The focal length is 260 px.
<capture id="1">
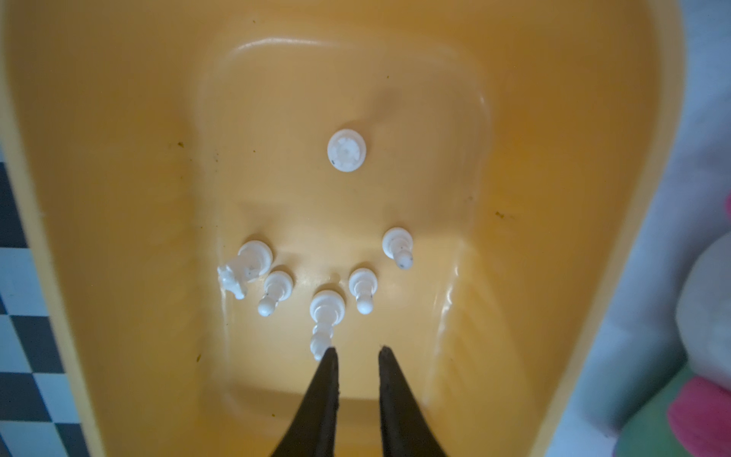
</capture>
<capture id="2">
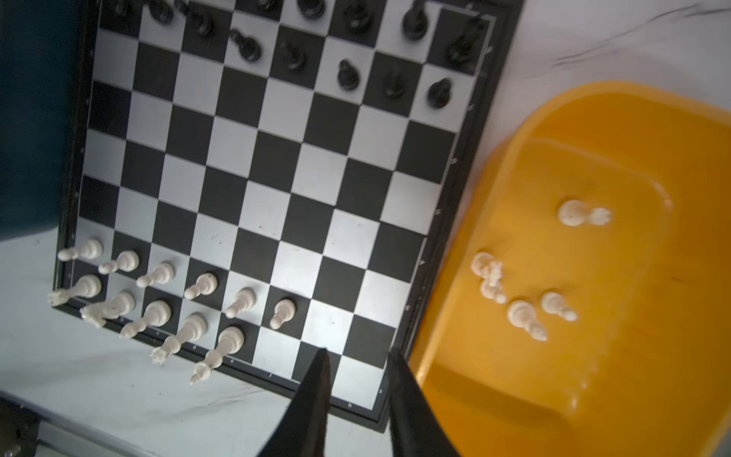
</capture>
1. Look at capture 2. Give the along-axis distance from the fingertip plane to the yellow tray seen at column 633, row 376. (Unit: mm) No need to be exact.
Approximately 51mm.
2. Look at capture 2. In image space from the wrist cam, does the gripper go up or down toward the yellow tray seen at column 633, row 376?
Go down.
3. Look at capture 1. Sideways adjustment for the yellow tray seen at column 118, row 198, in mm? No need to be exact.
81mm left, approximately.
